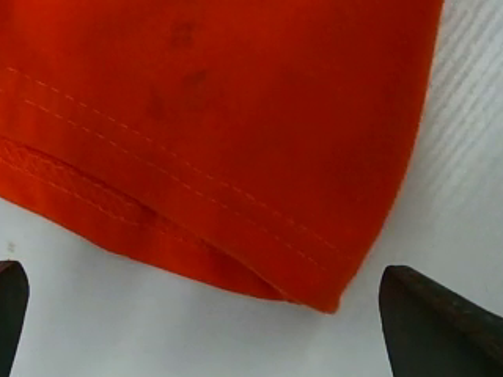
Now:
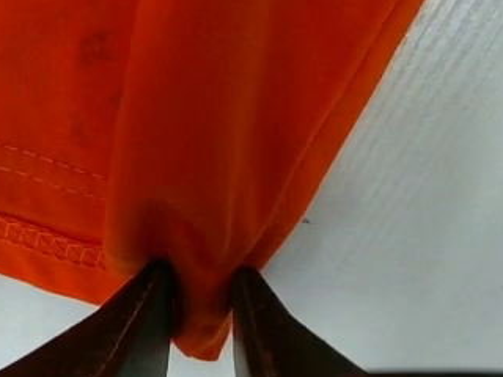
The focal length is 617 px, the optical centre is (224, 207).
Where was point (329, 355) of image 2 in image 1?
on the gripper
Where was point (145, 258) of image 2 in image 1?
moved
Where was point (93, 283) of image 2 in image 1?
[138, 245]
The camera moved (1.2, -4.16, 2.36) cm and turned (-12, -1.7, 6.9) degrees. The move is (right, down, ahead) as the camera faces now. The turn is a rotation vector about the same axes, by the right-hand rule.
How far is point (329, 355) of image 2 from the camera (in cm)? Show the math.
Match in image 1: it moves with the camera, so can't triangulate
Depth: about 9.0 cm
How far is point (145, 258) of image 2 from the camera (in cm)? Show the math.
Match in image 1: it moved, so can't triangulate
Depth: about 14.0 cm
